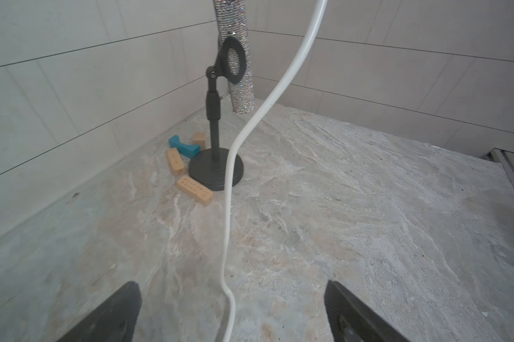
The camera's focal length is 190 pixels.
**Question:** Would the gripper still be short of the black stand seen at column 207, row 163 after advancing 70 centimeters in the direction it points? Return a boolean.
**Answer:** false

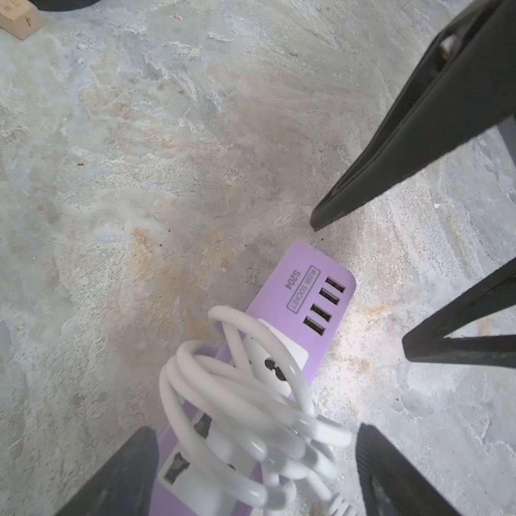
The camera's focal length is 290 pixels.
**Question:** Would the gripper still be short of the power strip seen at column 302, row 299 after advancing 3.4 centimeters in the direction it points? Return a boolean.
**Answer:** true

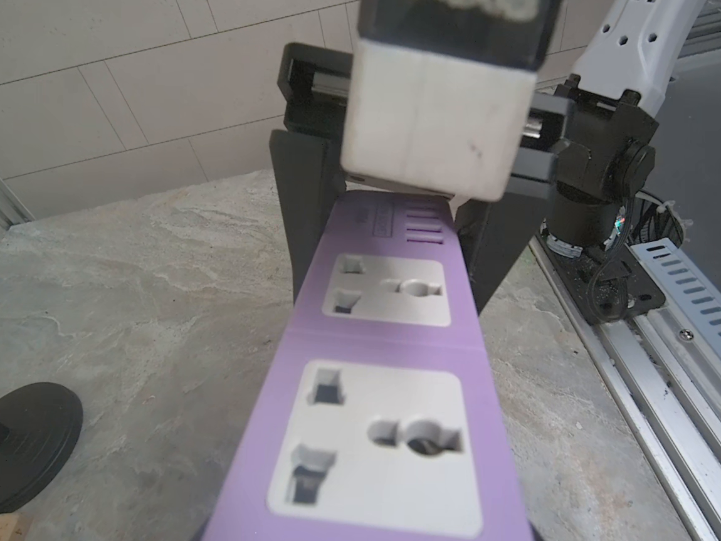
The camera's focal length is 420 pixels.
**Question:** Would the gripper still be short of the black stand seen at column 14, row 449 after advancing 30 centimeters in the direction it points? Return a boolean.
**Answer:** false

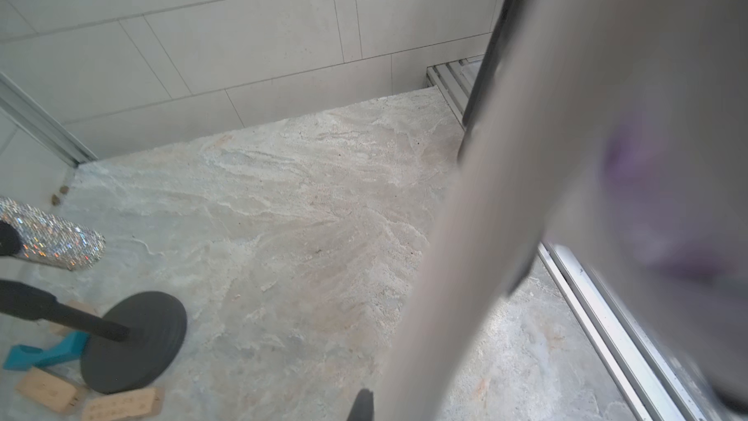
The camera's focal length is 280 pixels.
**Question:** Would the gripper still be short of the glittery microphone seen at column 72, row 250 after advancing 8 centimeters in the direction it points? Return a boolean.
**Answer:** true

